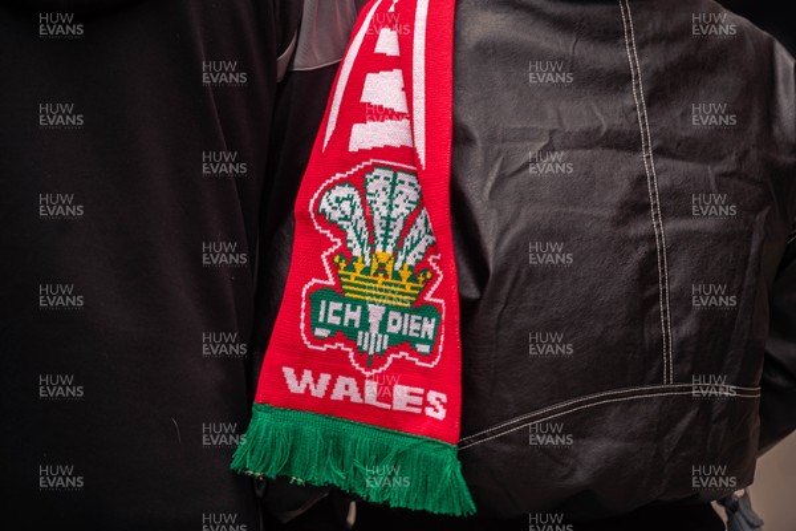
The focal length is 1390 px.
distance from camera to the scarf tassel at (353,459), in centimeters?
113.6 cm

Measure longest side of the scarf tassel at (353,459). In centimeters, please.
18.5 cm

